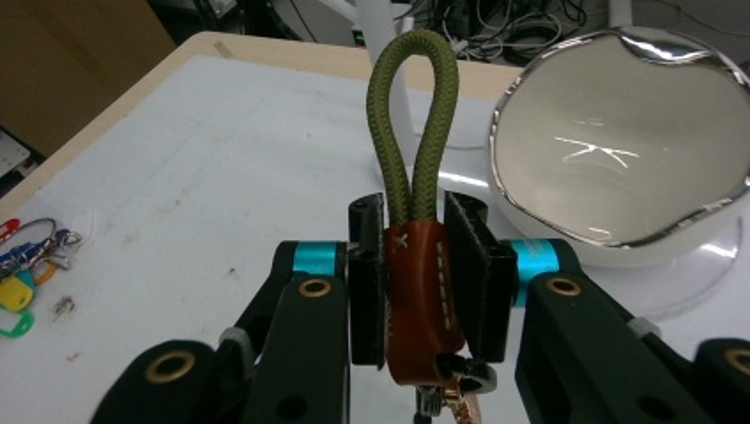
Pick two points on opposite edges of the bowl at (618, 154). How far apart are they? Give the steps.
True size ≈ 12.7 cm
Edge pixels: (619, 29), (619, 265)
Size in pixels = 265 − 29 = 236 px
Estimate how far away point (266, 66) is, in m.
0.485
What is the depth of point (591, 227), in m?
0.251
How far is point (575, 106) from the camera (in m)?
0.250
